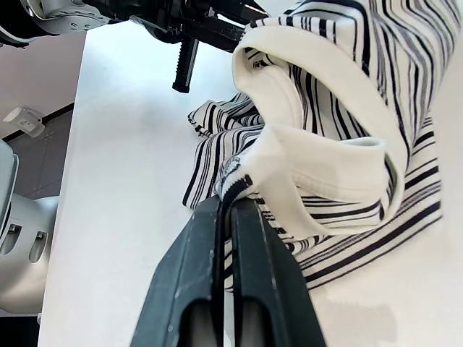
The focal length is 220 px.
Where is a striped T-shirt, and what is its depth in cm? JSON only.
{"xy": [307, 105], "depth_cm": 12.4}
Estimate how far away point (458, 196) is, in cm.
12.8
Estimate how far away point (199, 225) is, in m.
0.07
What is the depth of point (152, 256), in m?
0.19
